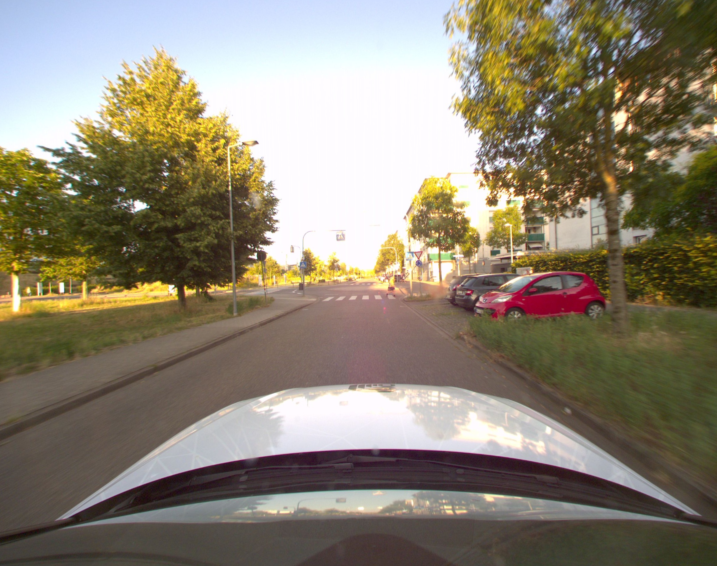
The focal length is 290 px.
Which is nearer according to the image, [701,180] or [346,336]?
[346,336]

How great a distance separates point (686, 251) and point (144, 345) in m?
15.4

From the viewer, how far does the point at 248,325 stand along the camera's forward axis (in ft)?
32.8

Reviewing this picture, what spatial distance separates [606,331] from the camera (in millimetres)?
5591

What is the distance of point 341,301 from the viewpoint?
64.7ft

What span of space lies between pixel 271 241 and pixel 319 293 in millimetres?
15839

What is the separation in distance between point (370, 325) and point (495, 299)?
388cm

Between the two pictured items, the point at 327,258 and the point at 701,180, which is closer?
the point at 701,180

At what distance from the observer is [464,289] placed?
35.2ft

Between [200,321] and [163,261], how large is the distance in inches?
146

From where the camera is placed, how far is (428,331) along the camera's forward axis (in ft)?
26.3

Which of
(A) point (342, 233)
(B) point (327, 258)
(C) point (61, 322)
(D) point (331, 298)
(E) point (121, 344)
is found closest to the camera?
(E) point (121, 344)

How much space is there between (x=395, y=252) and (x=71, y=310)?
4210cm

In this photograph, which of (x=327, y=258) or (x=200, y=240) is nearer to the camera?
(x=200, y=240)

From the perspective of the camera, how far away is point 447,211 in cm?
1719

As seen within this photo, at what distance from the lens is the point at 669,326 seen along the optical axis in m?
5.35

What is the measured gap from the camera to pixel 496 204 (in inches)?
269

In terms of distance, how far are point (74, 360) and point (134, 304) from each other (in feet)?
67.7

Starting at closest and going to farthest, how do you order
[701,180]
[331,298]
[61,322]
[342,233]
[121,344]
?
[121,344]
[701,180]
[61,322]
[331,298]
[342,233]

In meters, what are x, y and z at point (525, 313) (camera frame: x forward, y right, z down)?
(7.74, 4.60, 0.83)

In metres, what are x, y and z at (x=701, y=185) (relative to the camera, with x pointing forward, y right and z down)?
(10.43, 13.18, -3.71)

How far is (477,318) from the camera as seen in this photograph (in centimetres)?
658

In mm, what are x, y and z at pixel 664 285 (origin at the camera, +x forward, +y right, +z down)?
(9307, 10361, 75)
